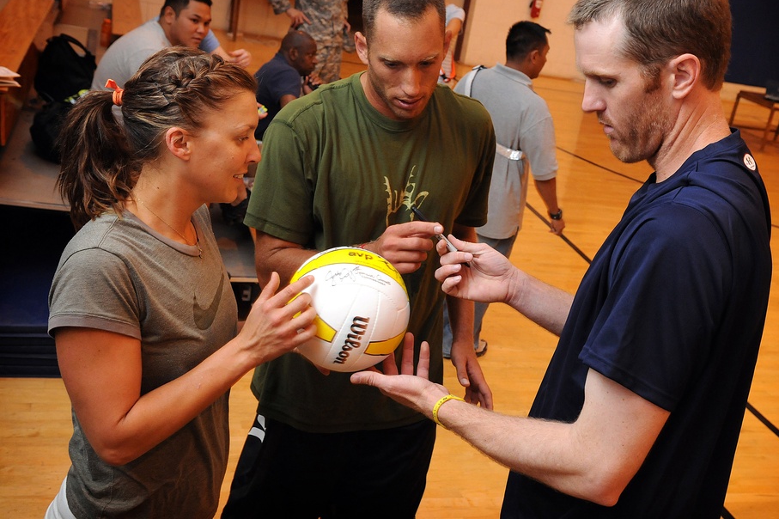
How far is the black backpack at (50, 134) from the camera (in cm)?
444.5
